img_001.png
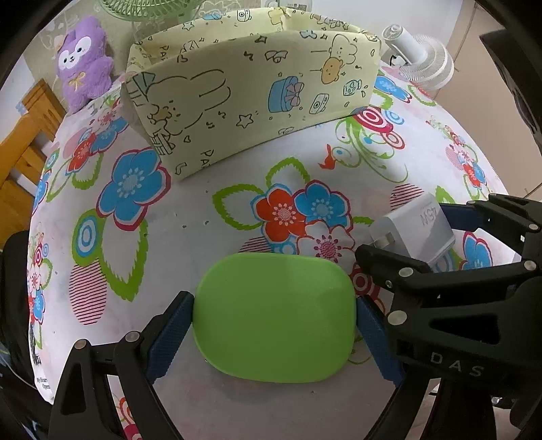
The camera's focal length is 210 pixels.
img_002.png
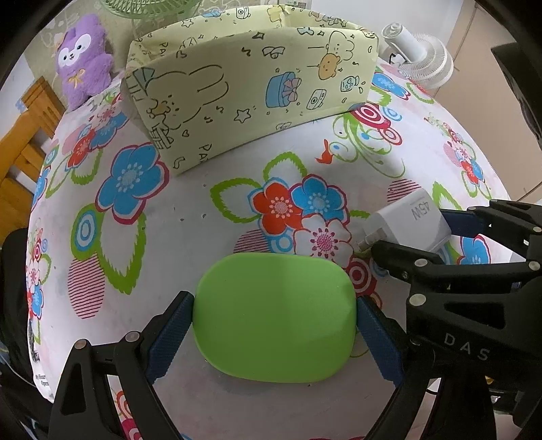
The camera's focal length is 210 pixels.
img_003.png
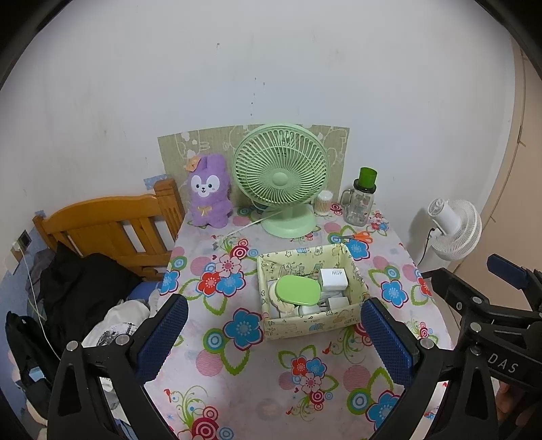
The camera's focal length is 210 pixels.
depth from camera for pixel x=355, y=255 Looks like 55.1 centimeters.
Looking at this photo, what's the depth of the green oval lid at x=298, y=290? 40.9 centimeters from the camera.
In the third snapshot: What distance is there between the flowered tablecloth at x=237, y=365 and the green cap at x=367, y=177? About 56.9 centimeters.
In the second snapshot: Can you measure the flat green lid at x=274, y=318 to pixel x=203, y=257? They're about 6.2 centimeters apart.
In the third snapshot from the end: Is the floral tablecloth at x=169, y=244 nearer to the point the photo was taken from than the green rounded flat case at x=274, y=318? No
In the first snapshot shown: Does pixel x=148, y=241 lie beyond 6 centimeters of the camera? Yes
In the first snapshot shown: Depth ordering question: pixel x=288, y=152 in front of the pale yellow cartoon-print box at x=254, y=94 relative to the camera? No
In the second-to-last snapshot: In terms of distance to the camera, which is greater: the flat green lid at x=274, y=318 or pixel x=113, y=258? Pixel x=113, y=258 is more distant.
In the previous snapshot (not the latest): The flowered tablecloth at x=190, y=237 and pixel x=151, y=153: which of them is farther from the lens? It's pixel x=151, y=153.
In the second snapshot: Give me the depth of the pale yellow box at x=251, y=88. 11.0 centimeters, roughly.
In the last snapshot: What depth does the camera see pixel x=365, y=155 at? About 62.7 centimeters.
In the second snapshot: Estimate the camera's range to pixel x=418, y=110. Close to 20.7 centimeters.
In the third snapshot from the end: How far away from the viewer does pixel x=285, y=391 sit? Looks like 10.3 centimeters.
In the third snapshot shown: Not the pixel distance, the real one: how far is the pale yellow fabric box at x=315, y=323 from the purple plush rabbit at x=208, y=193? Close to 44.8 centimeters.
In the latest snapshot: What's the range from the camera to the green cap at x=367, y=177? Somewhere near 53.3 centimeters.
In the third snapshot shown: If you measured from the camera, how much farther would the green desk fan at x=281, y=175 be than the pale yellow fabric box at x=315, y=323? By about 8.2 centimeters.
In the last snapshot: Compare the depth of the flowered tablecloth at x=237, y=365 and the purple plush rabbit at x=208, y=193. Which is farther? The purple plush rabbit, I'd say.
